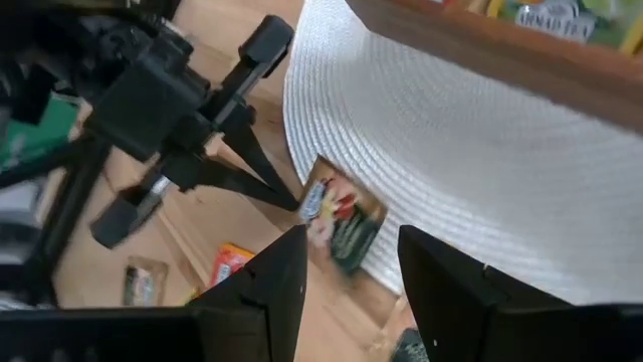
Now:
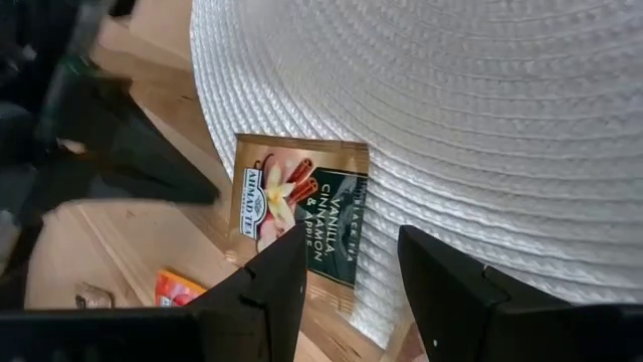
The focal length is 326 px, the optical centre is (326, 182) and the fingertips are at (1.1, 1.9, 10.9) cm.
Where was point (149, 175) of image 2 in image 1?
[257, 178]
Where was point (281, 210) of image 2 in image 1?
[327, 217]
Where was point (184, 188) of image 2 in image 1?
[278, 192]
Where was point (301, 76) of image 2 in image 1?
[366, 121]
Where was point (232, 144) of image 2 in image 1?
[306, 158]
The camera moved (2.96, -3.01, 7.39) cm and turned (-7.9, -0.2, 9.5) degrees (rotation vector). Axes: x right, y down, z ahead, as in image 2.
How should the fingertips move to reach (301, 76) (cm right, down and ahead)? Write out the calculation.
Match in image 1: (366, 121)
Lens distortion: small
Corrected for the turn = (366, 121) rotated by (7.9, 0.2, -9.5) degrees = (354, 67)
Parallax in x = 354 - 301 = 53 px
Pixels from centre = 354 - 326 = 28 px
Depth = (focal length * move right - pixels from centre * move ahead) / parallax = (326 * 2.96 - 28 * 7.39) / 53 = (964.96 - 206.92) / 53 = 758.04 / 53 = 14.3 cm
Right of the camera = (x - centre x) * depth / focal length = (301 - 326) * 14.3 / 326 = -1.1 cm
Down from the camera = (y - centre y) * depth / focal length = (76 - 182) * 14.3 / 326 = -4.6 cm
Offset = (right, down, depth) - fingertips = (-1.1, -4.6, 14.3) - (1.1, 1.9, 10.9) = (-2.2, -6.5, 3.4) cm
Between the fingers? no
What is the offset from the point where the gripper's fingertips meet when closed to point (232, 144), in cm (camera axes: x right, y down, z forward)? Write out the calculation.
Match in image 1: (306, 158)
Lens distortion: small
Corrected for the turn = (306, 158) rotated by (7.9, 0.2, -9.5) degrees = (299, 116)
Parallax in x = 299 - 232 = 67 px
Pixels from centre = 299 - 326 = -27 px
Depth = (focal length * move right - pixels from centre * move ahead) / parallax = (326 * 2.96 - (-27) * 7.39) / 67 = (964.96 - (-199.53)) / 67 = 1164.49 / 67 = 17.4 cm
Right of the camera = (x - centre x) * depth / focal length = (232 - 326) * 17.4 / 326 = -5.0 cm
Down from the camera = (y - centre y) * depth / focal length = (144 - 182) * 17.4 / 326 = -2.0 cm
Offset = (right, down, depth) - fingertips = (-5.0, -2.0, 17.4) - (1.1, 1.9, 10.9) = (-6.1, -3.9, 6.5) cm
Between the fingers? no
